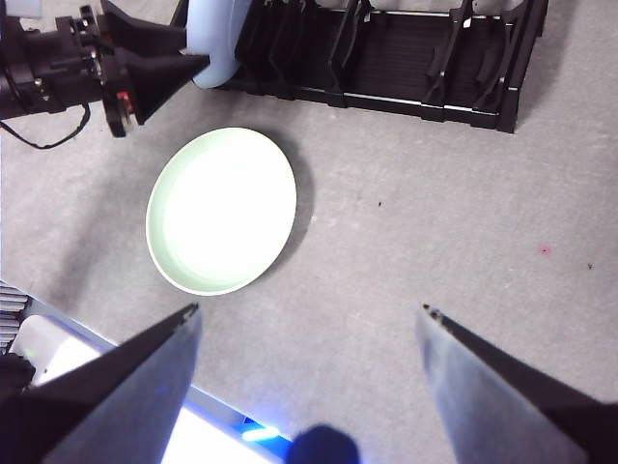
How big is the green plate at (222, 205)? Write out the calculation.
Real span ~ 19.9 cm
Edges: (182, 289), (259, 135)
Apparent span = sqrt((259 - 182)**2 + (289 - 135)**2) = 172 px
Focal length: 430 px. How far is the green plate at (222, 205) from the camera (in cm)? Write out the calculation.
Distance = focal length * real span / apparent span = 430 * 19.9 / 172 = 49.8 cm
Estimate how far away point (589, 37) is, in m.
0.419
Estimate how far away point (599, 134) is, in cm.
39.7
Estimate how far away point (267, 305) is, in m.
0.478
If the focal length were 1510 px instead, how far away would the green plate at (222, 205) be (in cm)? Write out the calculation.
Distance = focal length * real span / apparent span = 1510 * 19.9 / 172 = 174.7 cm
